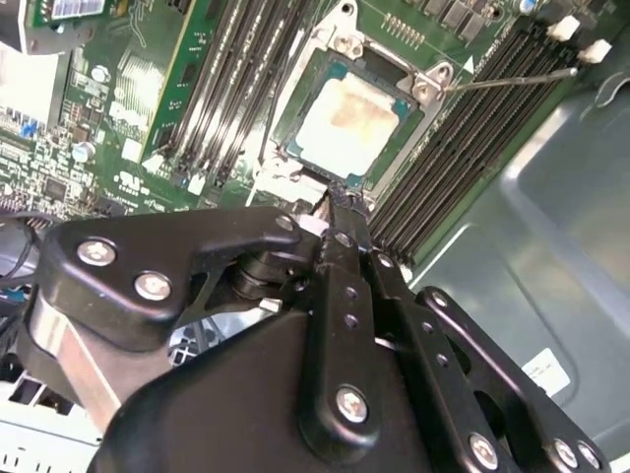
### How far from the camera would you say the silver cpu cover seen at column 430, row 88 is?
about 19.3 cm

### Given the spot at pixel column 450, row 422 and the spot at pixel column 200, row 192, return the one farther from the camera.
the spot at pixel column 200, row 192

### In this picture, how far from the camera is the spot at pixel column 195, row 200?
about 23.2 cm

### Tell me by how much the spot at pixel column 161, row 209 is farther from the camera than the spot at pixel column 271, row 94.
about 3.9 cm

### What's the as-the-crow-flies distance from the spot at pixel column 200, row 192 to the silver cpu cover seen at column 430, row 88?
about 13.0 cm

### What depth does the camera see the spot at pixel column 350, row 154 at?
about 20.7 cm

